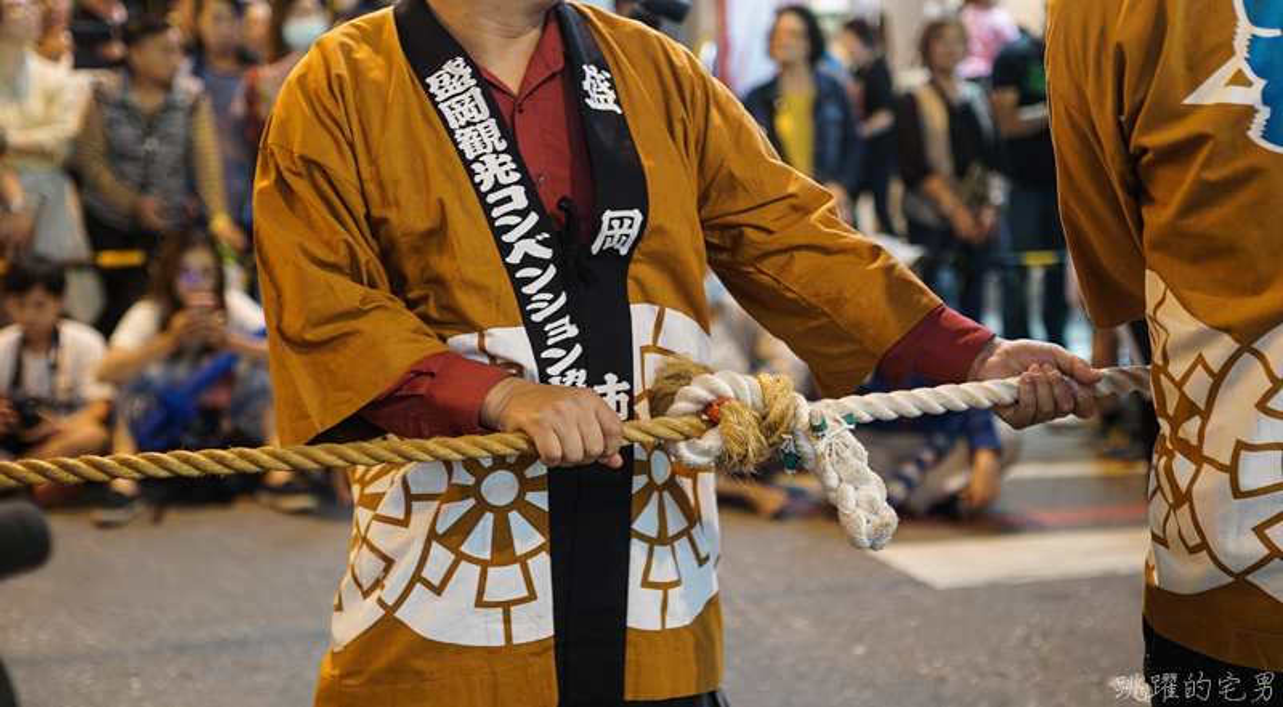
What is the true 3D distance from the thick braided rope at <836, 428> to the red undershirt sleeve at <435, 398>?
roughly 1.7 feet

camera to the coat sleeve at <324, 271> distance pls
roughly 7.3 feet

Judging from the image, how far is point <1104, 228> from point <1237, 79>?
roughly 1.1 feet

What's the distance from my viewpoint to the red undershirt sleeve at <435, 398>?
roughly 7.2 feet

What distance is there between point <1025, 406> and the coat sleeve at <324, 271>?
roughly 3.2 feet

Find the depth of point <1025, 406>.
roughly 7.9 feet

